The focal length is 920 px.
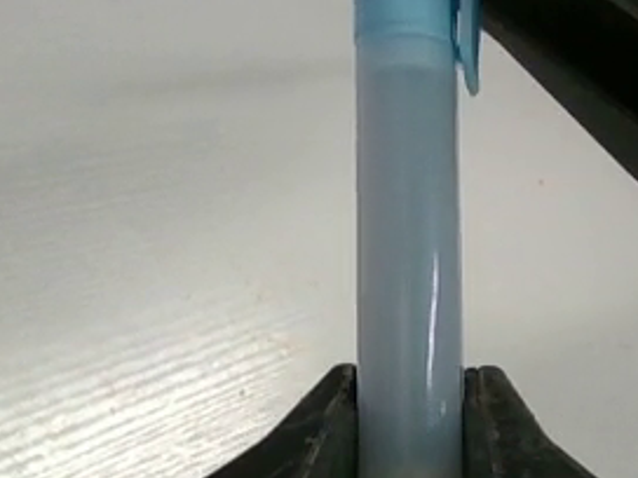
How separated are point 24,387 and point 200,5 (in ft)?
0.657

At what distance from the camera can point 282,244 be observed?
0.360m

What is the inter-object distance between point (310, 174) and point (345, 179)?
16 millimetres

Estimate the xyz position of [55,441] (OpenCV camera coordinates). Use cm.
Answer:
(-7.7, 6.1, 28.4)

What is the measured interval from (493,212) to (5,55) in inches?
8.27

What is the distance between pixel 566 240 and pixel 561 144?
6.6cm

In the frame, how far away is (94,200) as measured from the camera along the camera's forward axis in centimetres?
34.0

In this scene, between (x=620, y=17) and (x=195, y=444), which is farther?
(x=195, y=444)

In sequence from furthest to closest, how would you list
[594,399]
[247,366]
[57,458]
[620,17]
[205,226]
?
[594,399]
[205,226]
[247,366]
[57,458]
[620,17]

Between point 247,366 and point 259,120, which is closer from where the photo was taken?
point 247,366

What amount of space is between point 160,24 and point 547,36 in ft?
0.910

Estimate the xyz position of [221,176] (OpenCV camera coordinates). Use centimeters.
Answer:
(-3.7, -2.4, 36.7)

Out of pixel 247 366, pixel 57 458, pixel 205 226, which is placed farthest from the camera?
pixel 205 226

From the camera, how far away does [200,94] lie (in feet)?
1.277

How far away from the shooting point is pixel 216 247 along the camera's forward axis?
1.139 ft

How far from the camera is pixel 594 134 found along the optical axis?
0.524 feet

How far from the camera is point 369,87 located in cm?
13.1

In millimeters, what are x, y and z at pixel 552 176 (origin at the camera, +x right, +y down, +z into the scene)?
(116, -31, 448)

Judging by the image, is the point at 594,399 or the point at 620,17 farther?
the point at 594,399

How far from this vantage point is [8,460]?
0.905 feet

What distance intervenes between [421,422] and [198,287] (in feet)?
0.735

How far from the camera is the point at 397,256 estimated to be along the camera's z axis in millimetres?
123

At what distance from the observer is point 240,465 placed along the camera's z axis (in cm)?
10.1
